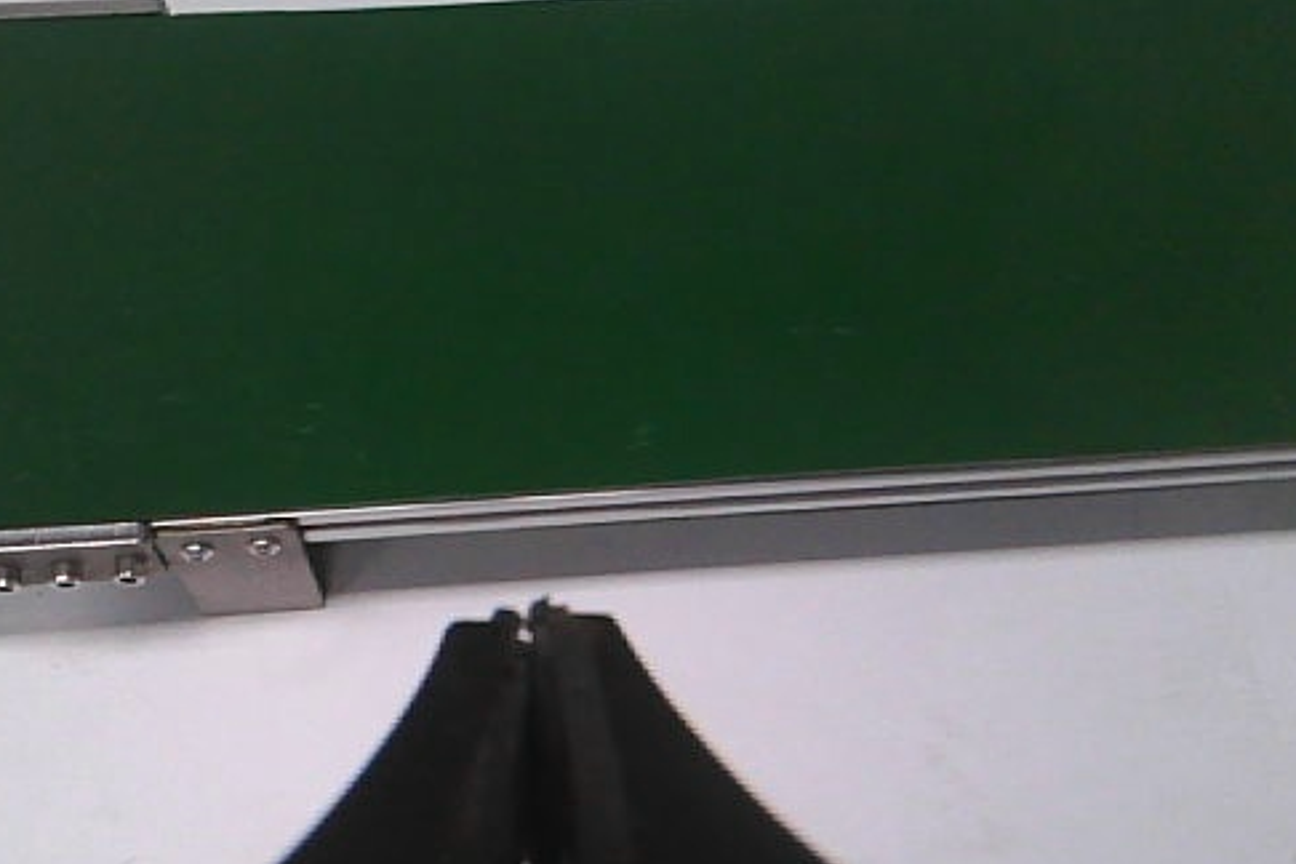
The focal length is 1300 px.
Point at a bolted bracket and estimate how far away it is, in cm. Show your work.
Pixel: (238, 569)
Edges: (169, 566), (310, 566)
Size in the image = 310 - 169 = 141 px
Actual size ~ 3.5 cm
Depth = focal length * actual size / size in the image = 1300 * 3.5 / 141 = 32.3 cm
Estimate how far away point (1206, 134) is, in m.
0.359
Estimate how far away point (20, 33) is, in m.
0.362
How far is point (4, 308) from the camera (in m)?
0.328
